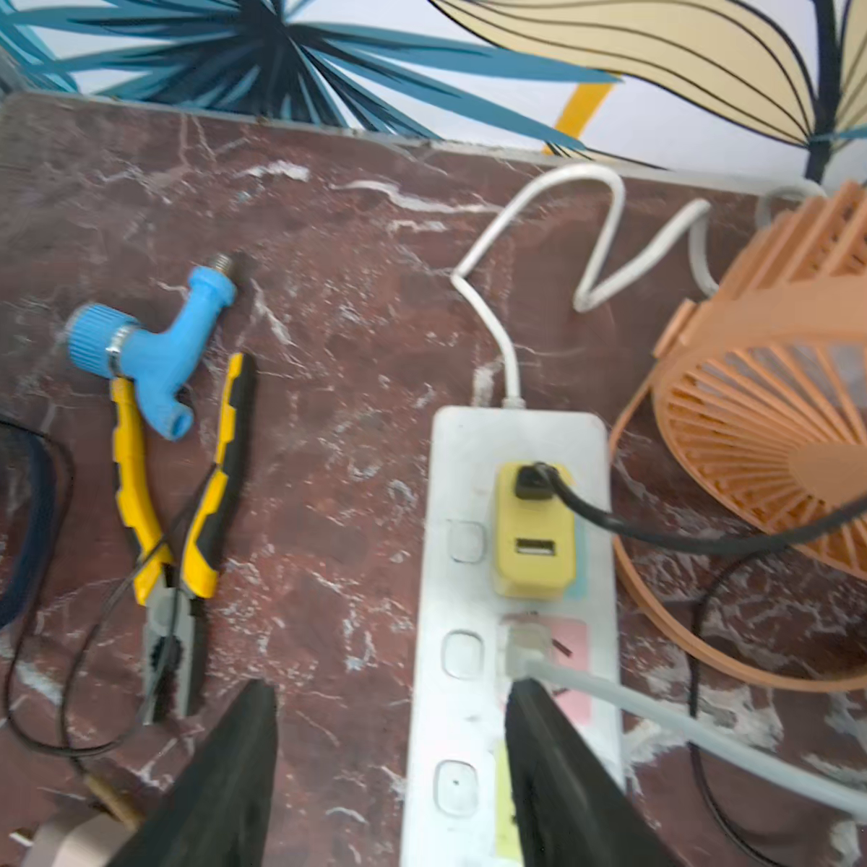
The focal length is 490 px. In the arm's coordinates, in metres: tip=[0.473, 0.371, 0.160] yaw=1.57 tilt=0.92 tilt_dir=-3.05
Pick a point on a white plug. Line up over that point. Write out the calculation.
White plug: pixel (526, 641)
Spot straight below the gripper: (424, 695)
Error right in the picture ≈ 0.039 m
Error up in the picture ≈ 0.017 m
Picture right, in the arm's axes = (cos(yaw), sin(yaw)) = (cos(1.57), sin(1.57)) = (0.001, 1.000)
Picture up, in the arm's axes = (-sin(yaw), cos(yaw)) = (-1.000, 0.001)
Move = error right × picture right + error up × picture up = 0.039 × (0.001, 1.000) + 0.017 × (-1.000, 0.001) = (-0.017, 0.039) m
Target = tip + move = (0.473, 0.371) + (-0.017, 0.039) = (0.456, 0.410) m
Distance to move = √((-0.017)² + 0.039²) = 0.043 m
Already lined up (within 0.02 m)? 0.043 ≥ 0.02, so no
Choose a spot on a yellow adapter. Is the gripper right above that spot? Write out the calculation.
Yellow adapter: pixel (533, 540)
Spot straight below the gripper: (424, 695)
Error right in the picture ≈ 0.041 m
Error up in the picture ≈ 0.044 m
Picture right, in the arm's axes = (cos(yaw), sin(yaw)) = (cos(1.57), sin(1.57)) = (0.001, 1.000)
Picture up, in the arm's axes = (-sin(yaw), cos(yaw)) = (-1.000, 0.001)
Move = error right × picture right + error up × picture up = 0.041 × (0.001, 1.000) + 0.044 × (-1.000, 0.001) = (-0.044, 0.041) m
Target = tip + move = (0.473, 0.371) + (-0.044, 0.041) = (0.429, 0.412) m
Distance to move = √((-0.044)² + 0.041²) = 0.060 m
Lined up (within 0.02 m)? 0.060 ≥ 0.02, so no
